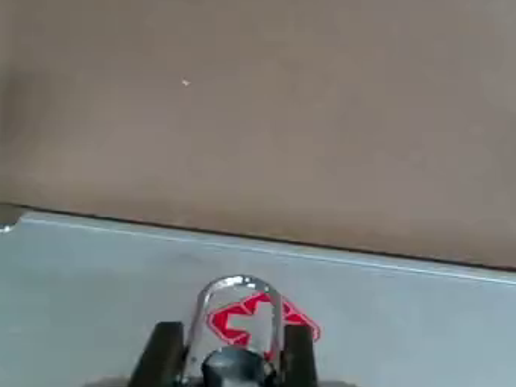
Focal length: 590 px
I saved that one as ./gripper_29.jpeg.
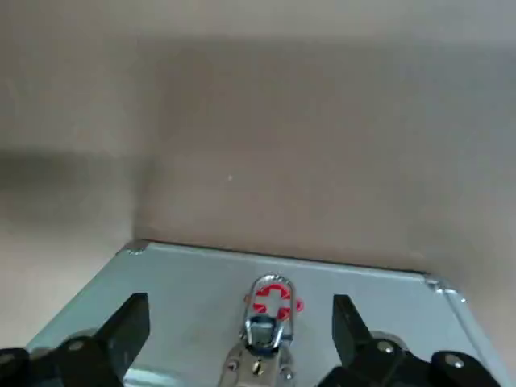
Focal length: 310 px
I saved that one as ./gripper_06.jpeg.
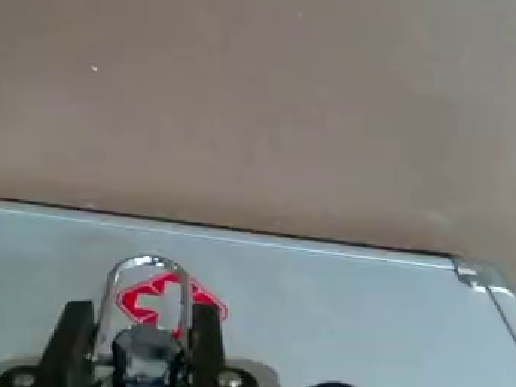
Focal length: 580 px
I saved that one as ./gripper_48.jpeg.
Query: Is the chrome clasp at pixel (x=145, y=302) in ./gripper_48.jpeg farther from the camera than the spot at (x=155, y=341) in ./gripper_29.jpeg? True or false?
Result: true
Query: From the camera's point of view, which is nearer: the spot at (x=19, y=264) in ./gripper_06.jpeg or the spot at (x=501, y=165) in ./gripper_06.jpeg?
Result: the spot at (x=501, y=165) in ./gripper_06.jpeg
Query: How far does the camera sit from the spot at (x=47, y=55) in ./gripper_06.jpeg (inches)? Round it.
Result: 8 inches
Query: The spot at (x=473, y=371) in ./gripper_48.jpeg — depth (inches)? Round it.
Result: 7 inches
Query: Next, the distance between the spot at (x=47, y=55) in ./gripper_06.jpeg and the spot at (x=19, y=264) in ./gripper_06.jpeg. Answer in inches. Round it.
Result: 8 inches
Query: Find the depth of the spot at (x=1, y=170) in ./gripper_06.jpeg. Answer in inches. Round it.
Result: 10 inches
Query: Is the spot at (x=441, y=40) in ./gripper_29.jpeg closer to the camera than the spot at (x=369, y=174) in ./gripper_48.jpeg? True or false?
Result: true
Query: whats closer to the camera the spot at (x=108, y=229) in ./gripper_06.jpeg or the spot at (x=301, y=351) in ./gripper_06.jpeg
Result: the spot at (x=301, y=351) in ./gripper_06.jpeg
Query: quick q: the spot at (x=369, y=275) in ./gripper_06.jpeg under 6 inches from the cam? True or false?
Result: false
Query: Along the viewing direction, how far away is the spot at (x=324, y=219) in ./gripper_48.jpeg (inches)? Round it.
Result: 9 inches
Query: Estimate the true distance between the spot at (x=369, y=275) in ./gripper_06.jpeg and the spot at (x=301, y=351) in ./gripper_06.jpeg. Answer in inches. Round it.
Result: 3 inches
